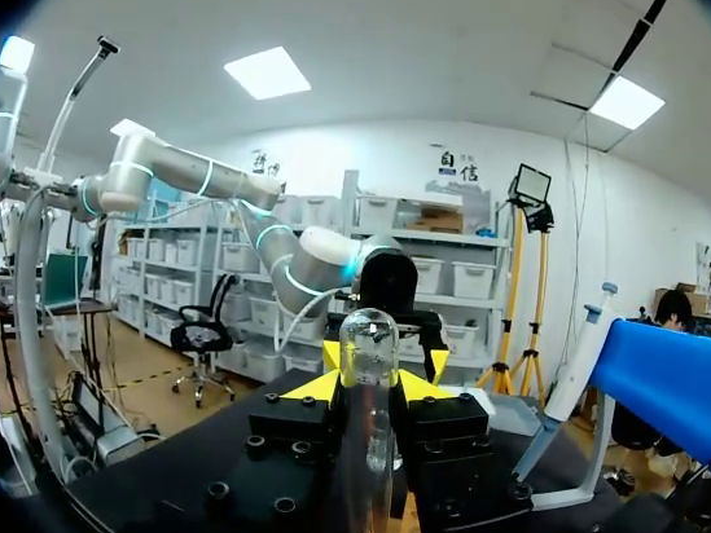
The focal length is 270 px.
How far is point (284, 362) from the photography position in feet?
6.735

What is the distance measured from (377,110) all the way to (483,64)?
117.6cm

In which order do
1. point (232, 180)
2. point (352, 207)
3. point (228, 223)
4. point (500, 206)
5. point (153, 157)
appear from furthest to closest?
point (228, 223), point (500, 206), point (352, 207), point (232, 180), point (153, 157)

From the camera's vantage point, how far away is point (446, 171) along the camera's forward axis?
7.485ft

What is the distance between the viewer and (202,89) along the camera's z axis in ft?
6.623

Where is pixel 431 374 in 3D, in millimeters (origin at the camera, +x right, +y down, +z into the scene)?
(72, 103, 239)

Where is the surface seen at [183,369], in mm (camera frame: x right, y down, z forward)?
(-1628, 942, 2059)

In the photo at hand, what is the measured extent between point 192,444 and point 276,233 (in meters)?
0.482

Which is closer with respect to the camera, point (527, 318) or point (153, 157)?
point (153, 157)

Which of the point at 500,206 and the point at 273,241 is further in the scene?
the point at 500,206

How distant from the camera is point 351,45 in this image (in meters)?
1.519

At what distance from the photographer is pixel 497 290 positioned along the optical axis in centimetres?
184.3

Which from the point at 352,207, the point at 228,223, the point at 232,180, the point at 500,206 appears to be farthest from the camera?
the point at 228,223

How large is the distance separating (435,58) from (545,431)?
7.223ft

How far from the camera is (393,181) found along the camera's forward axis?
2398 mm

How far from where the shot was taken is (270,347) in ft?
7.242

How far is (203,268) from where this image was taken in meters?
2.334

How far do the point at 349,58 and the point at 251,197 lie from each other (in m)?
1.728

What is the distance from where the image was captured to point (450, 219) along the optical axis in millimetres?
1969

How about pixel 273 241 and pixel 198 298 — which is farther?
pixel 198 298

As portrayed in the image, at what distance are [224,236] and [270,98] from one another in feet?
4.814

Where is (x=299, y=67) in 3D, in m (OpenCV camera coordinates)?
(-0.487, -1.655, 1.808)

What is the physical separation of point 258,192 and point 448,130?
7.418ft
